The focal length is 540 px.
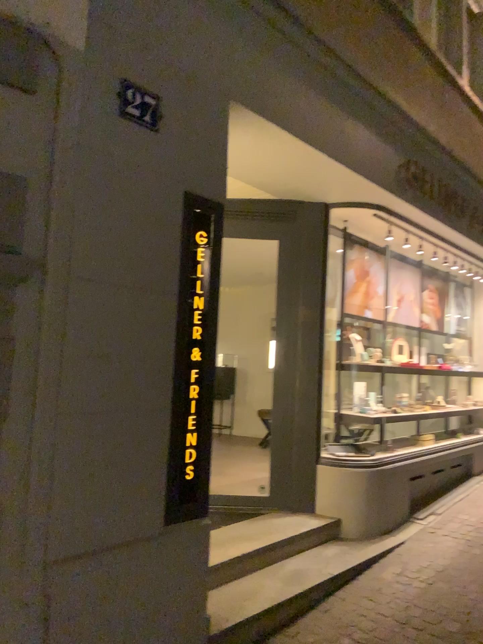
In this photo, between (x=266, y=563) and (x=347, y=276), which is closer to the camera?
(x=266, y=563)

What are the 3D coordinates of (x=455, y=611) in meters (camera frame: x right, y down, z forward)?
(1.16, 1.60, 2.89)

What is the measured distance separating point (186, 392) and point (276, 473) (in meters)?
1.90

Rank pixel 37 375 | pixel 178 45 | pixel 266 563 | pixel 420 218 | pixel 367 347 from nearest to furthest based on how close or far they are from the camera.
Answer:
pixel 37 375
pixel 178 45
pixel 266 563
pixel 420 218
pixel 367 347

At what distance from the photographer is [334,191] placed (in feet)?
12.6

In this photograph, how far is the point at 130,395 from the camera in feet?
7.05

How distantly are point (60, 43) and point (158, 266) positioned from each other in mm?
897

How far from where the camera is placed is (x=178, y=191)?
2365 millimetres

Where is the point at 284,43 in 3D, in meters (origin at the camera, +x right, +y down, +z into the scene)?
(0.24, -1.52, 2.99)

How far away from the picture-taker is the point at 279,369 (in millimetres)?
4047

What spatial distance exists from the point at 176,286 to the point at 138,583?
1.21 meters

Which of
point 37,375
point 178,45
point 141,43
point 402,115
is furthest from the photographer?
point 402,115

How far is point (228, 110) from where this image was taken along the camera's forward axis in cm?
266

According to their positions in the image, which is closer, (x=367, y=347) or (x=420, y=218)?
(x=420, y=218)

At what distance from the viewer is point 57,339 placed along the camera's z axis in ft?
6.31

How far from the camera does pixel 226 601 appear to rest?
2701 millimetres

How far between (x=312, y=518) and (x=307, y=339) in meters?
1.30

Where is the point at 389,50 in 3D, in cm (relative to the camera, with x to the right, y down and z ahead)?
(113, -201, 407)

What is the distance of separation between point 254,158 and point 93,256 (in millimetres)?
1560

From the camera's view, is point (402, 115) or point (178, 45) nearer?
point (178, 45)

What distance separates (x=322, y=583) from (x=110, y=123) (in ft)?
8.75

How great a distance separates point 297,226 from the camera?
4.17 m

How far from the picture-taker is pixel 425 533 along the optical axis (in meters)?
3.97
